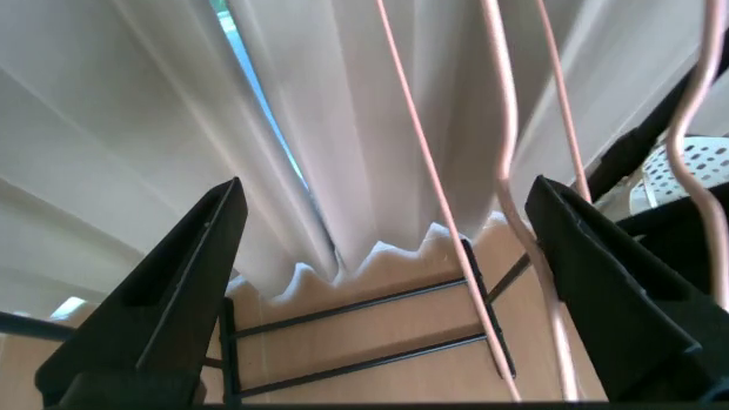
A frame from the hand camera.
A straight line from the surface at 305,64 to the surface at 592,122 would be 58.7 centimeters long.
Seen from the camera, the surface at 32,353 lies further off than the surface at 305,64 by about 68.9 centimeters.
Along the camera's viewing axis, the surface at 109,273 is 94.8 centimeters out.
